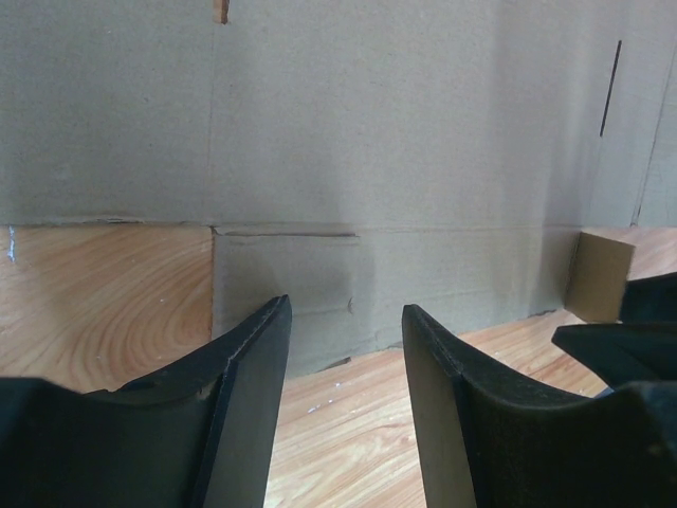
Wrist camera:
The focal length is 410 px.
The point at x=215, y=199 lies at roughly 13 centimeters from the camera.
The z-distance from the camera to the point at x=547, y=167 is 24 centimeters.
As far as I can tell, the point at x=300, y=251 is 16 centimeters from the camera.
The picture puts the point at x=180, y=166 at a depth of 13 centimeters.
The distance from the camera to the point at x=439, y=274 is 21 centimeters.
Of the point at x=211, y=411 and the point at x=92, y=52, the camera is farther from the point at x=92, y=52.
